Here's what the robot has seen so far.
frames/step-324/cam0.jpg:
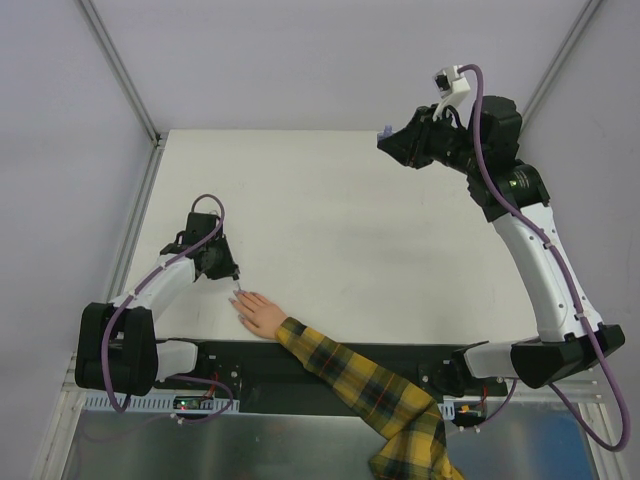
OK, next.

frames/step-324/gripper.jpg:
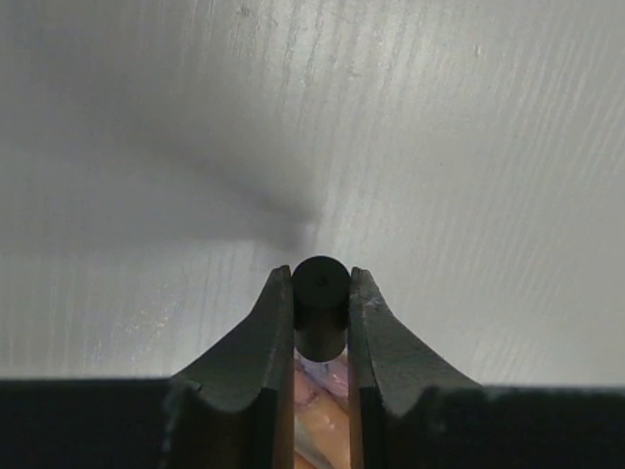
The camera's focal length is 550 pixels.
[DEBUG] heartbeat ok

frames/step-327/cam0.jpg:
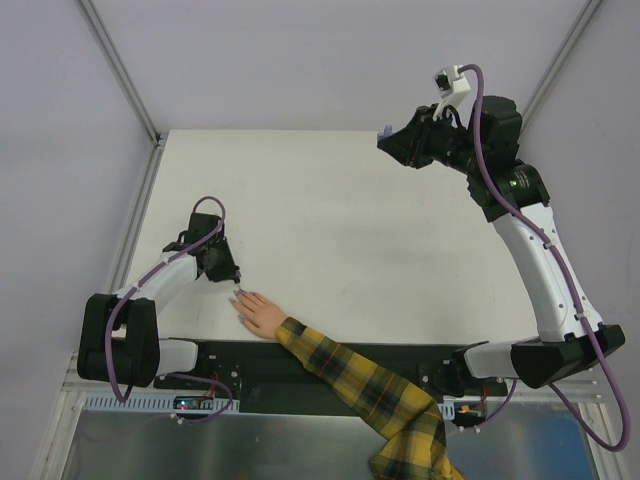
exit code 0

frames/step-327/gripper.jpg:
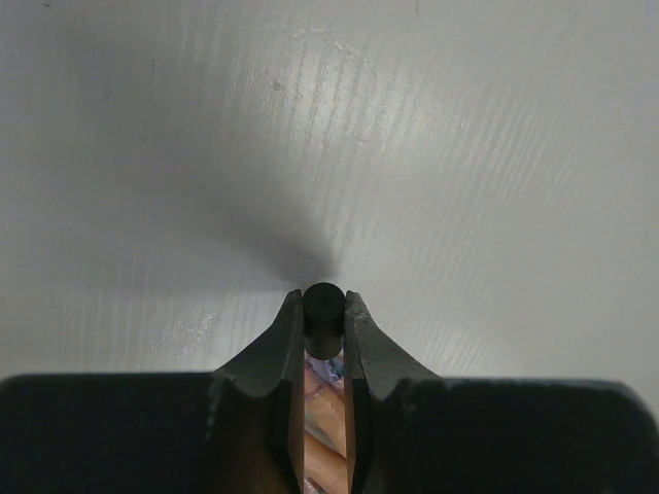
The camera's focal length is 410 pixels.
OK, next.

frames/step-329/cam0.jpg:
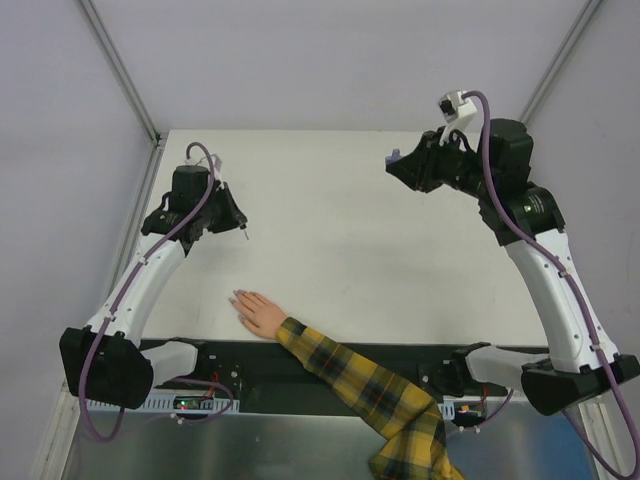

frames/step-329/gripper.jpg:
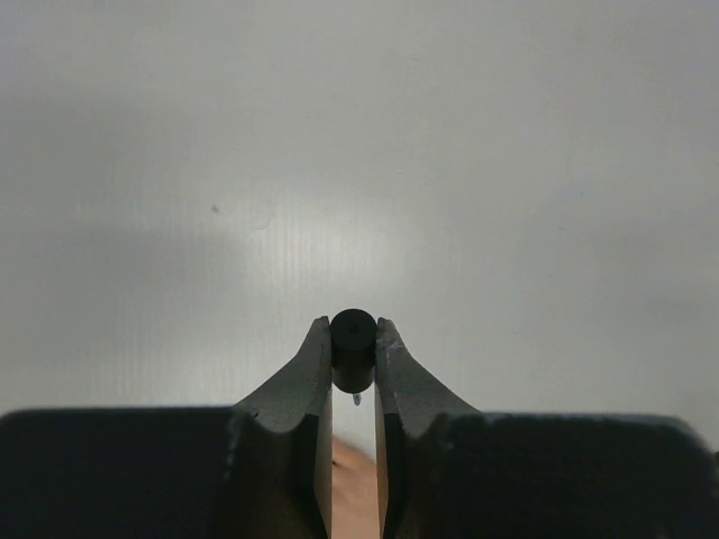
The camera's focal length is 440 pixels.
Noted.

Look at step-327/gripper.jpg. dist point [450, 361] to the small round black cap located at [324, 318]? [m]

Approx. 0.102 metres

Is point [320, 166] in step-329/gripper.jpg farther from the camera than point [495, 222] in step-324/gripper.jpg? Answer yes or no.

Yes

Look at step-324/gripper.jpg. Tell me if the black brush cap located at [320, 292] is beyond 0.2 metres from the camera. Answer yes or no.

No

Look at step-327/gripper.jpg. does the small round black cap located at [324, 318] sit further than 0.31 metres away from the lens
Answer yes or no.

No

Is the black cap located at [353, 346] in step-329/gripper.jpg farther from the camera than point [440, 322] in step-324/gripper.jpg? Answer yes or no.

No

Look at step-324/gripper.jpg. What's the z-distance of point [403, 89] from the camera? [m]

Approx. 0.152 metres

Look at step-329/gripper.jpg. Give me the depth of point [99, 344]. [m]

Approx. 0.272 metres

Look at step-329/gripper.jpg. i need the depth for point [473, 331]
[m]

Approx. 0.377 metres

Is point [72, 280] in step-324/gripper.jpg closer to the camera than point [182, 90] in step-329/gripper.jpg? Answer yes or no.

Yes

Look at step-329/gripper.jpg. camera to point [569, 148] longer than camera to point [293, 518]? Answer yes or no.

Yes

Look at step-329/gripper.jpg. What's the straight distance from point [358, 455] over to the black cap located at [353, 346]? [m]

Approx. 0.242 metres

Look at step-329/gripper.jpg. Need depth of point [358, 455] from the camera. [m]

Approx. 0.341 metres

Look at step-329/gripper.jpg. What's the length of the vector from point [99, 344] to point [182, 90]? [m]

Approx. 0.165 metres

